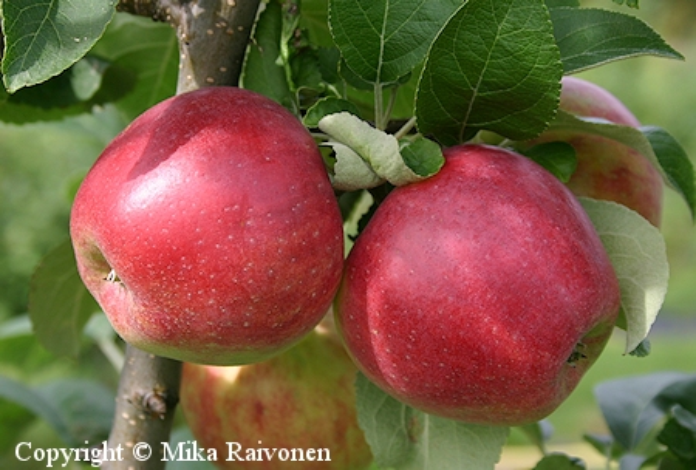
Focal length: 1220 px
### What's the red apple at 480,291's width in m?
approximately 0.074 metres

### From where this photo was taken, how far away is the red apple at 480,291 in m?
approximately 0.329 metres

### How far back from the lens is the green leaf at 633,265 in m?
approximately 0.369 metres

